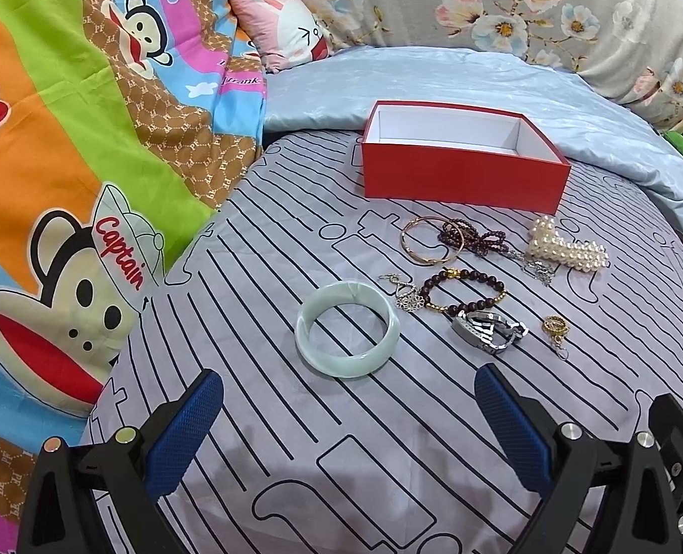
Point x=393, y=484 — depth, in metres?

roughly 0.146 metres

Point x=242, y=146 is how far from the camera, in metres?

roughly 0.458 metres

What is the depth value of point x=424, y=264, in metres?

roughly 0.258 metres

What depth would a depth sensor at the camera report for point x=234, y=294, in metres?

roughly 0.251 metres

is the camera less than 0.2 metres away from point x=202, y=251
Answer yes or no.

no

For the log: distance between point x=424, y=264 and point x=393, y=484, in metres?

roughly 0.177 metres

